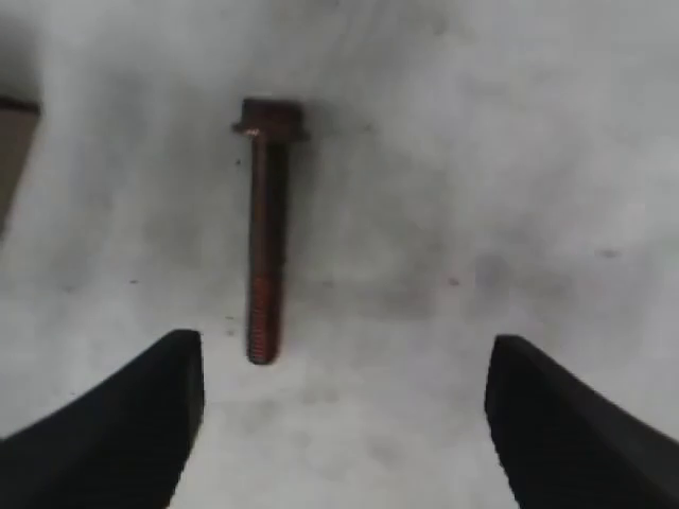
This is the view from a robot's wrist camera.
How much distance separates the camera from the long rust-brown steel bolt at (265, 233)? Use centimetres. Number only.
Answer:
14.6
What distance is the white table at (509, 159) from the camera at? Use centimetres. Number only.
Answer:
15.1
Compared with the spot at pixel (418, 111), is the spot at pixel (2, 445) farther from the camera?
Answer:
no
